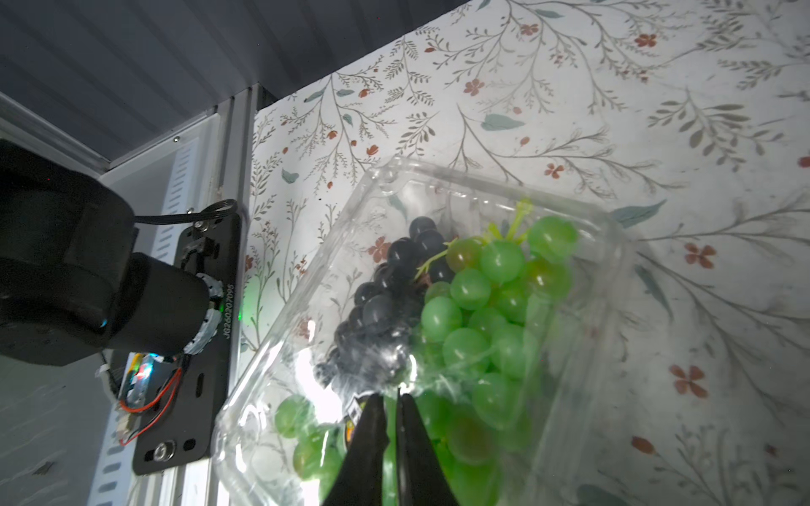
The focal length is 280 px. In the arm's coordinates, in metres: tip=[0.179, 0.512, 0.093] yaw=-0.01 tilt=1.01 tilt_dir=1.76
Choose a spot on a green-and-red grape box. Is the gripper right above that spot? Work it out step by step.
Green-and-red grape box: pixel (465, 313)
Spot straight below the gripper: (435, 415)
Error right in the picture ≈ 0.026 m
Error up in the picture ≈ 0.037 m
Picture right, in the arm's axes = (cos(yaw), sin(yaw)) = (cos(-0.01), sin(-0.01)) = (1.000, -0.010)
Picture up, in the arm's axes = (-sin(yaw), cos(yaw)) = (0.010, 1.000)
Move = error right × picture right + error up × picture up = 0.026 × (1.000, -0.010) + 0.037 × (0.010, 1.000) = (0.026, 0.037) m
New position = tip + move = (0.179, 0.512) + (0.026, 0.037) = (0.205, 0.549) m
Length of the move = √(0.026² + 0.037²) = 0.045 m
Lined up (within 0.02 m)? 0.045 ≥ 0.02, so no
